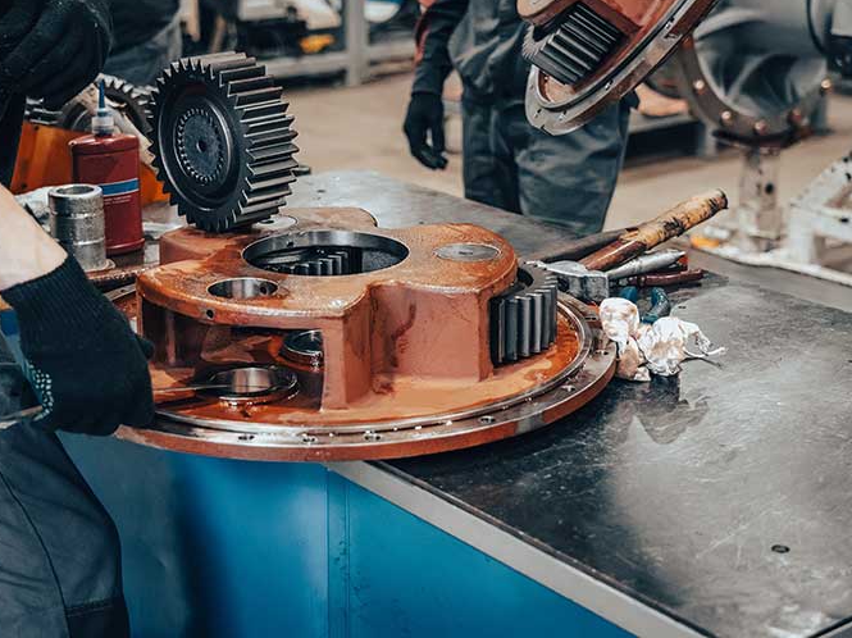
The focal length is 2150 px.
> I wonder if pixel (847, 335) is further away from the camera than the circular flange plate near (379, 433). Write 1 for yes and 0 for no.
1
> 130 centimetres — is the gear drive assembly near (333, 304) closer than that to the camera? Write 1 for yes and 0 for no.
0
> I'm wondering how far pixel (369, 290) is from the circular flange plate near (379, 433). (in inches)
7.6 inches
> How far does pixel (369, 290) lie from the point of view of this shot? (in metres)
2.631 metres
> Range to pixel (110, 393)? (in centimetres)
245.6 centimetres
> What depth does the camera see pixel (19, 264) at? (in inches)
94.9 inches
